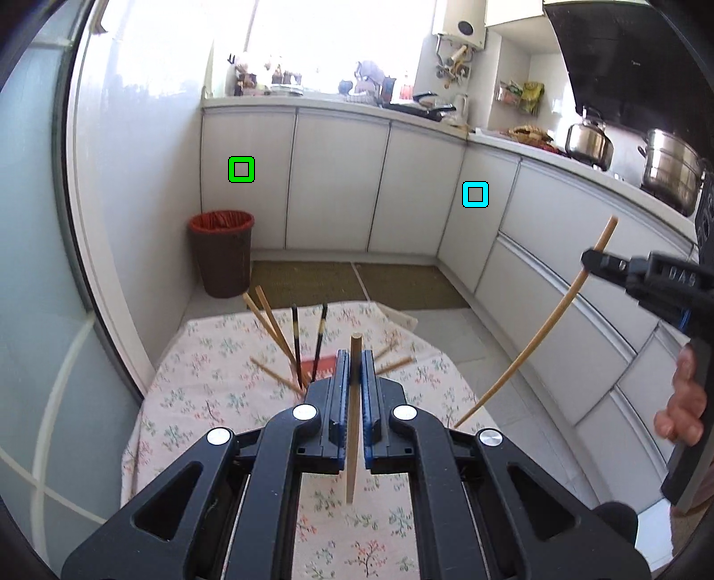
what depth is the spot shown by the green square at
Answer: about 989 mm
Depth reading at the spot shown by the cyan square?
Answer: about 1112 mm
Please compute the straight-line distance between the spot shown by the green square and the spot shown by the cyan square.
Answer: about 1021 mm
